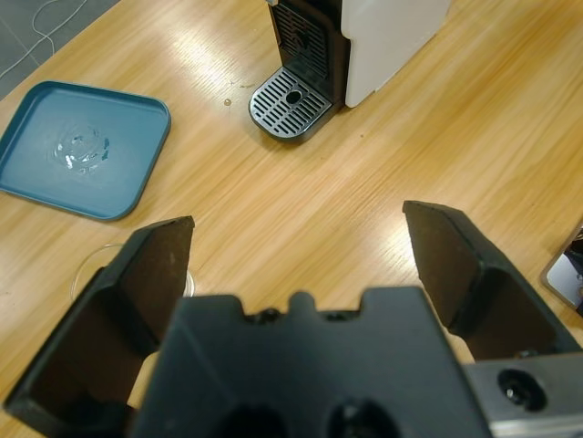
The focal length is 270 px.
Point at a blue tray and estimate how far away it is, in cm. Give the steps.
Position in the image: (79, 145)
Edge pixels: (63, 208), (97, 88)
Apparent size = √((97 - 63)² + (208 - 88)²) = 125 px
Real size ≈ 17.3 cm
Distance = focal length · real size / apparent size = 270 · 17.3 / 125 = 37.4 cm
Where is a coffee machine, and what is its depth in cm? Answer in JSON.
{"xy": [342, 47], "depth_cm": 24.9}
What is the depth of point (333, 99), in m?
0.307
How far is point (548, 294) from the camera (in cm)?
26.8
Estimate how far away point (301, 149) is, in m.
0.332
